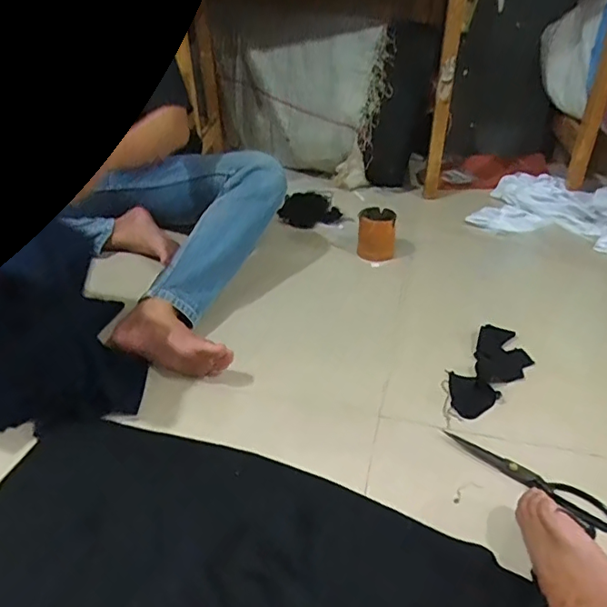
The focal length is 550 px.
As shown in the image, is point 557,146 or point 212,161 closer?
point 212,161

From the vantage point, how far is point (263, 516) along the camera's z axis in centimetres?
66.4

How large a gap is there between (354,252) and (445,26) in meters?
0.554

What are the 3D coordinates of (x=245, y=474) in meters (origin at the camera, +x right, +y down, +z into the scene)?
(-0.075, 0.223, 0.711)

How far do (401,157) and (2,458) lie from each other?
124.4cm

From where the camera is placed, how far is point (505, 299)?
130.7 cm

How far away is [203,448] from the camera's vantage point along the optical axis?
29.45 inches

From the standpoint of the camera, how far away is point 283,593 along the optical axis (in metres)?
0.574

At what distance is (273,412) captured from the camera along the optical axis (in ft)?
2.728

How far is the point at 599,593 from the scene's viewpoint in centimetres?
51.6

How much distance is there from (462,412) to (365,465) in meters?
0.175

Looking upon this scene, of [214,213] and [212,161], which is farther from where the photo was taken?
[212,161]

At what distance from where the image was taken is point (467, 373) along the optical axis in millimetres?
873

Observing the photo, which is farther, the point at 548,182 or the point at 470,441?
the point at 548,182

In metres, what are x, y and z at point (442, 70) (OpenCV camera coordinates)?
(0.316, -0.527, 1.235)

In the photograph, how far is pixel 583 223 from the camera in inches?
49.85

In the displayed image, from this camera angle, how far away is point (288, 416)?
0.828 m

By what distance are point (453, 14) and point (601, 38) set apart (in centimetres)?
32.2

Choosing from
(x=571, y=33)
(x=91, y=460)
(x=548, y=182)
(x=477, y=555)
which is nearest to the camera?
(x=477, y=555)

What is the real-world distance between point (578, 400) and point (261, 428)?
0.687 meters

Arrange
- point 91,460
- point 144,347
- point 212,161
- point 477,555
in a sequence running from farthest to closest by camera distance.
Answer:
1. point 212,161
2. point 144,347
3. point 91,460
4. point 477,555

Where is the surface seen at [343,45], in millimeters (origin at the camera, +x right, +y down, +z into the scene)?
(93, -609, 1290)

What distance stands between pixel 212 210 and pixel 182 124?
0.695 ft
